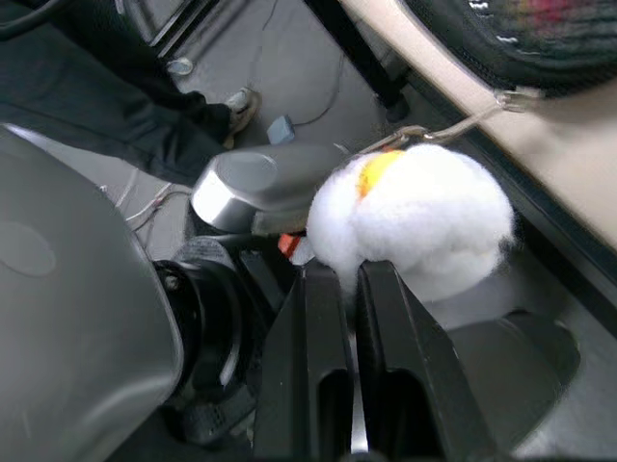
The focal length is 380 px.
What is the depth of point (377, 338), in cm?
6.7
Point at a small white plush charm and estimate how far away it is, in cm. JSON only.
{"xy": [422, 209], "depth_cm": 8.7}
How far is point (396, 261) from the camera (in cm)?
8.8
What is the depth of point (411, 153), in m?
0.10
